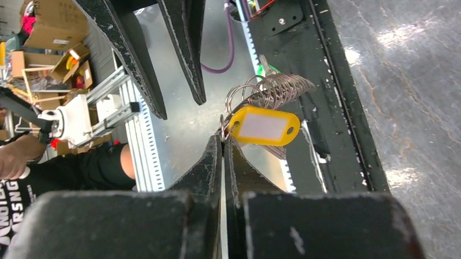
1. Can the hand, opened 10 mm, get around the yellow key?
No
